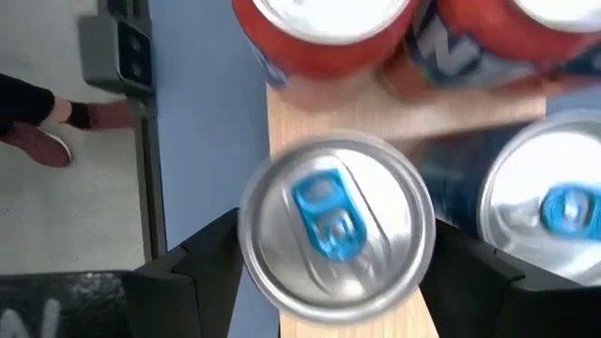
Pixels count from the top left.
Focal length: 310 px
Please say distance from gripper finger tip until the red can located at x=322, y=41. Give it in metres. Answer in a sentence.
The distance separating the red can located at x=322, y=41 from the fingertips is 0.060 m.

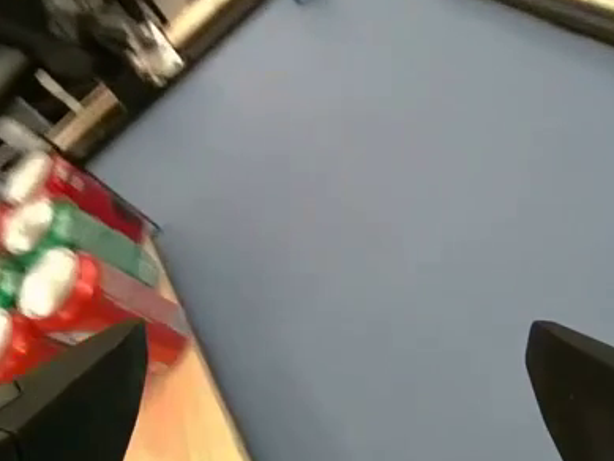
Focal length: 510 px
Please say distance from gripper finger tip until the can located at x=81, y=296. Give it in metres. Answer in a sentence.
The distance separating the can located at x=81, y=296 from the fingertips is 0.286 m.

